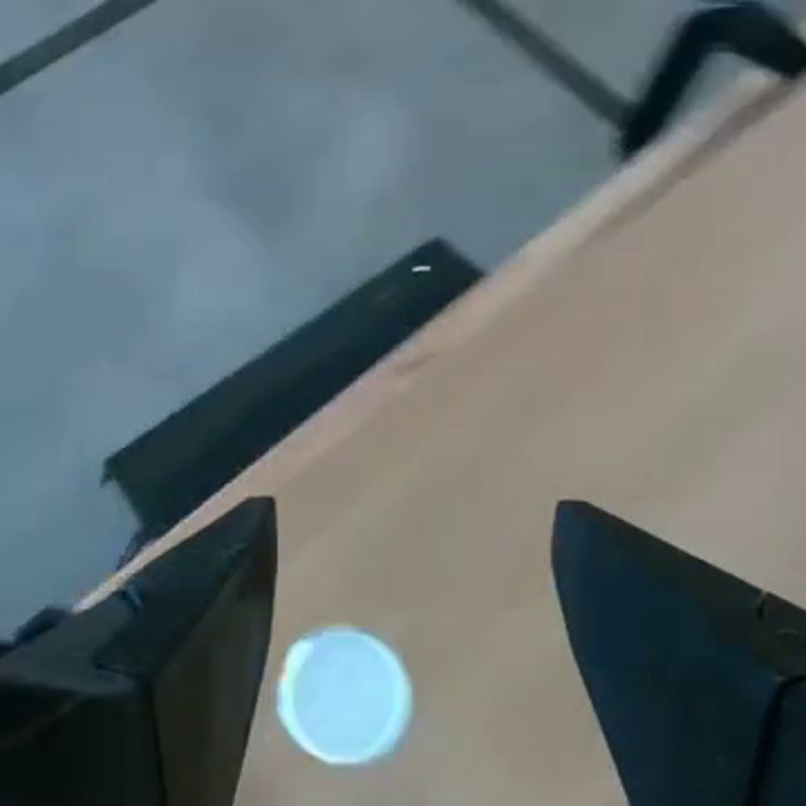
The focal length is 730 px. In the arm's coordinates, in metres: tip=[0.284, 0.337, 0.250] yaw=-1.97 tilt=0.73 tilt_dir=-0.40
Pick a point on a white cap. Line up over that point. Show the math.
White cap: pixel (345, 690)
Spot straight below the gripper: (402, 617)
Gap right in the image ≈ -0.015 m
Gap up in the image ≈ -0.021 m
Image right, in the arm's axes = (cos(yaw), sin(yaw)) = (cos(-1.97), sin(-1.97)) = (-0.389, -0.921)
Image up, in the arm's axes = (-sin(yaw), cos(yaw)) = (0.921, -0.389)
Move = gap right * image right + gap up * image up = -0.015 * (-0.389, -0.921) + (-0.021) * (0.921, -0.389) = (-0.014, 0.022) m
Target = tip + move = (0.284, 0.337) + (-0.014, 0.022) = (0.270, 0.359) m
Length of the move = sqrt((-0.014)^2 + 0.022^2) = 0.026 m
Lined up before moving (within 0.02 m)? 0.026 >= 0.02, so no
